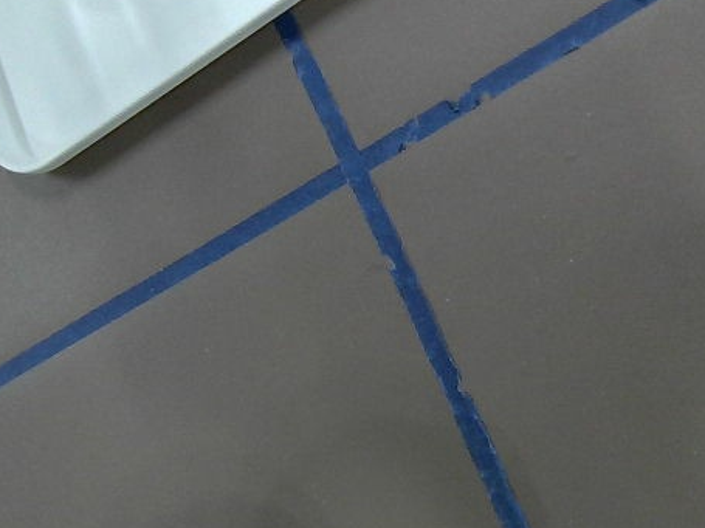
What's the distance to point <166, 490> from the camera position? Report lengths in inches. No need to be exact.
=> Approximately 13 inches
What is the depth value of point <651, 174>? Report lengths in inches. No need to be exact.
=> Approximately 10 inches
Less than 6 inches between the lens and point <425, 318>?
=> No
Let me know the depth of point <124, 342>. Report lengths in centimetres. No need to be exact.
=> Approximately 35 centimetres
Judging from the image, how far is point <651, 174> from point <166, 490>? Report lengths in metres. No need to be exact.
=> Approximately 0.25 metres
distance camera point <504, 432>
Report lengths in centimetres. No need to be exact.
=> Approximately 27 centimetres
